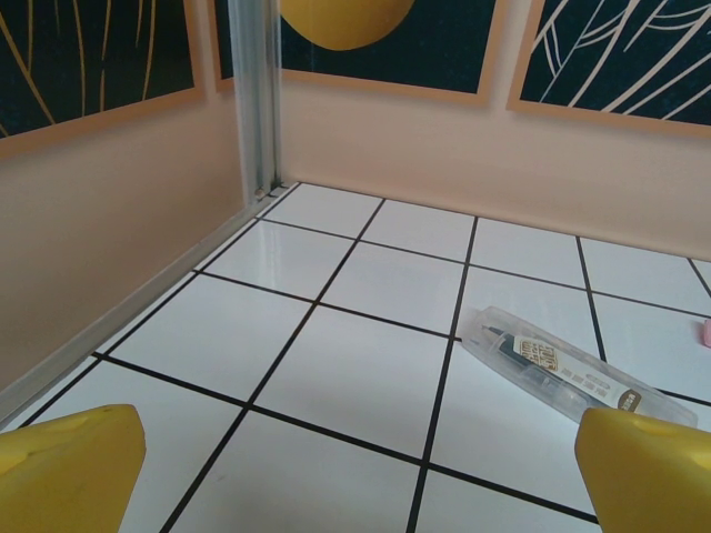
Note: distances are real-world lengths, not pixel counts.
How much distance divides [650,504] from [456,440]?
16.7 cm

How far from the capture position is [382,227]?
42.9 centimetres

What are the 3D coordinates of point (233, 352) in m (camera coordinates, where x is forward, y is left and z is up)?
(0.278, 0.076, -0.053)

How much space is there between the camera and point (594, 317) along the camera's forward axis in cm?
32.9

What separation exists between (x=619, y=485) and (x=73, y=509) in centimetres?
9.7

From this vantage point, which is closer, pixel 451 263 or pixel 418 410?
pixel 418 410

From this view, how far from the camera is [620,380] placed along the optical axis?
0.252 meters

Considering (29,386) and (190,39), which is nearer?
(29,386)

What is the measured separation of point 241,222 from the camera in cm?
42.3

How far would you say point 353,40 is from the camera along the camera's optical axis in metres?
0.452

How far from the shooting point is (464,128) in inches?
18.05

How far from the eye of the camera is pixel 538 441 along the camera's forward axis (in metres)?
0.235

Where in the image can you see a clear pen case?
(572, 371)

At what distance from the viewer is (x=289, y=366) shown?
0.270 meters

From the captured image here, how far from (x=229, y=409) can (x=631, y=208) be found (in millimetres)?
428

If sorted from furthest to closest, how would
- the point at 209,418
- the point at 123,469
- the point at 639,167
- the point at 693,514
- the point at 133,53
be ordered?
the point at 639,167 > the point at 133,53 > the point at 209,418 > the point at 123,469 > the point at 693,514

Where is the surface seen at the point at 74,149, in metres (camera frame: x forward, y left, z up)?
(0.304, 0.195, 0.084)

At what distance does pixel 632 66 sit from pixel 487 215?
0.625ft
